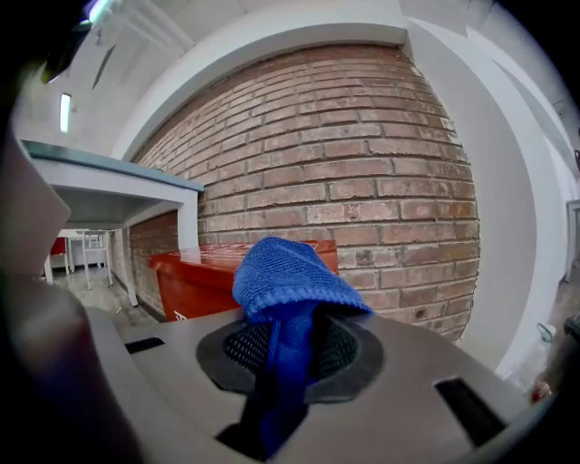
<question>Estimate the camera's range to the spot at pixel (322, 236).</question>
<answer>14 in.</answer>
<question>Figure out whether the spot at pixel (346, 191) or the spot at pixel (274, 169) is nearer the camera.</question>
<answer>The spot at pixel (346, 191).</answer>
<question>The spot at pixel (417, 222) — depth?</question>
<answer>11 in.</answer>
<question>Depth ordering question: the spot at pixel (381, 299) in front of the spot at pixel (215, 202) relative to the camera? Reply YES or NO.</question>
<answer>YES.</answer>
<question>Find the distance between the brick wall seen at (362, 172) and the camera.</question>
<answer>13 in.</answer>
<question>Estimate the distance between the camera and the spot at pixel (338, 120).</question>
<answer>13 in.</answer>
<question>How far do you reckon the spot at pixel (338, 120) is from the brick wall seen at (362, 172)?</question>
<answer>7 in.</answer>
